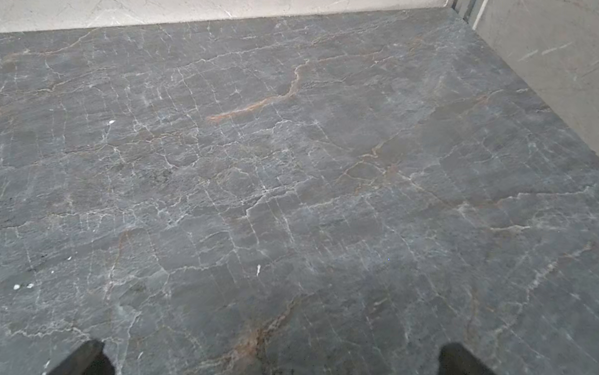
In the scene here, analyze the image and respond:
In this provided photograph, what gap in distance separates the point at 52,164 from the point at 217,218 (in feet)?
0.447

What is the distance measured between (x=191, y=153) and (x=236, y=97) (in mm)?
70

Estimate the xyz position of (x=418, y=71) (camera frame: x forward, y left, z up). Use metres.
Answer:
(0.328, -0.114, 0.105)

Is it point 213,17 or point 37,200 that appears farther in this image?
point 213,17

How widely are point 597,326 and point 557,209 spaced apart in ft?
0.235

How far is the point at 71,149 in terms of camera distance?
24.6 centimetres

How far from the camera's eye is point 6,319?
0.566ft

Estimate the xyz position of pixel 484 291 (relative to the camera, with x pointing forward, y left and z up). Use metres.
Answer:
(0.201, -0.103, -0.054)

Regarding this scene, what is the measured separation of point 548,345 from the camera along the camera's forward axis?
18.7 cm

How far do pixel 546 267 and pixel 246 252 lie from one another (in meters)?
0.178

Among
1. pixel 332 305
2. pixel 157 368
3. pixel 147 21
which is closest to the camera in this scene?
pixel 157 368

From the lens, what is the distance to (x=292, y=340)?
0.178 meters

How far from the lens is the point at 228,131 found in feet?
0.875

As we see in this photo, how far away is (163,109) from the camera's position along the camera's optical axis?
0.278 metres

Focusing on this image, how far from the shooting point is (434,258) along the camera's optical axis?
0.212 m

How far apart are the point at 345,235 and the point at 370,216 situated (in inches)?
0.90

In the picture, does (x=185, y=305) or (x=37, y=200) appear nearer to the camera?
(x=185, y=305)

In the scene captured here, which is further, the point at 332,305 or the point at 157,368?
the point at 332,305

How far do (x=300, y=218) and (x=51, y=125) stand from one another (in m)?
0.219

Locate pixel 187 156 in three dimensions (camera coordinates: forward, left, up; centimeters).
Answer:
(24.9, 8.6, 2.2)

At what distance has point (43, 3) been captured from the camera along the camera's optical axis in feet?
1.185

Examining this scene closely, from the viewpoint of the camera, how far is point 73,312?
177 mm

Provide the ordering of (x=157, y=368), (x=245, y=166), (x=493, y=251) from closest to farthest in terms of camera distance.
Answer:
(x=157, y=368) < (x=493, y=251) < (x=245, y=166)
